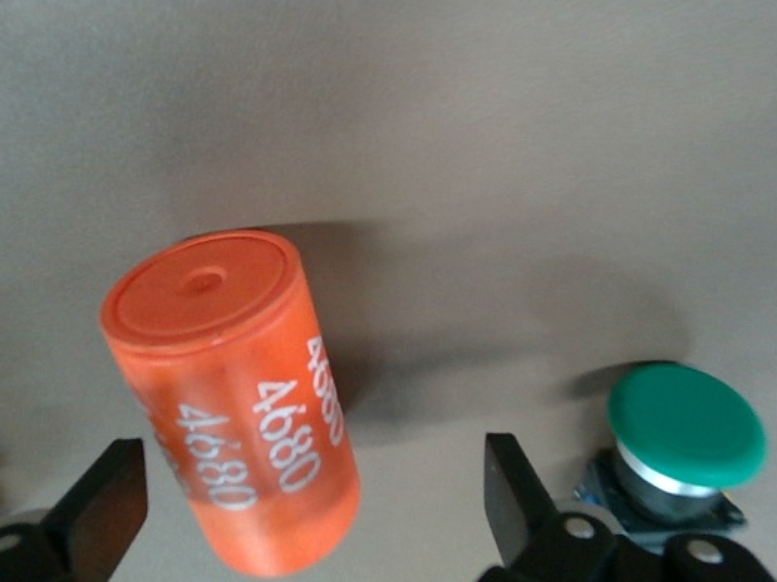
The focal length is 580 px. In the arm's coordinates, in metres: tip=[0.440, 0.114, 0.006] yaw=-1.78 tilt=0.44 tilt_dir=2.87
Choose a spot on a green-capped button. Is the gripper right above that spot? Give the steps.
Green-capped button: at (685, 424)
Where the gripper would land: (318, 449)
Offset right in the image: about 0.098 m
Offset up in the image: about 0.016 m
Image right, in the arm's axes = (cos(yaw), sin(yaw)) = (cos(-1.78), sin(-1.78)) = (-0.208, -0.978)
Image up, in the arm's axes = (-sin(yaw), cos(yaw)) = (0.978, -0.208)
Move = offset right * image right + offset up * image up = 0.098 * (-0.208, -0.978) + 0.016 * (0.978, -0.208) = (-0.005, -0.099) m
Goal = tip + move = (0.440, 0.114) + (-0.005, -0.099) = (0.435, 0.015) m
Distance to move = sqrt((-0.005)^2 + (-0.099)^2) = 0.099 m
Lined up (within 0.02 m)? 0.099 >= 0.02, so no
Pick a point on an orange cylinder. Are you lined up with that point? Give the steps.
Orange cylinder: at (212, 329)
Where the gripper would land: (318, 449)
Offset right in the image: about -0.016 m
Offset up in the image: about 0.062 m
Image right, in the arm's axes = (cos(yaw), sin(yaw)) = (cos(-1.78), sin(-1.78)) = (-0.208, -0.978)
Image up, in the arm's axes = (-sin(yaw), cos(yaw)) = (0.978, -0.208)
Move = offset right * image right + offset up * image up = -0.016 * (-0.208, -0.978) + 0.062 * (0.978, -0.208) = (0.064, 0.003) m
Goal = tip + move = (0.440, 0.114) + (0.064, 0.003) = (0.504, 0.117) m
Distance to move = sqrt(0.064^2 + 0.003^2) = 0.064 m
Lined up (within 0.02 m)? 0.064 >= 0.02, so no
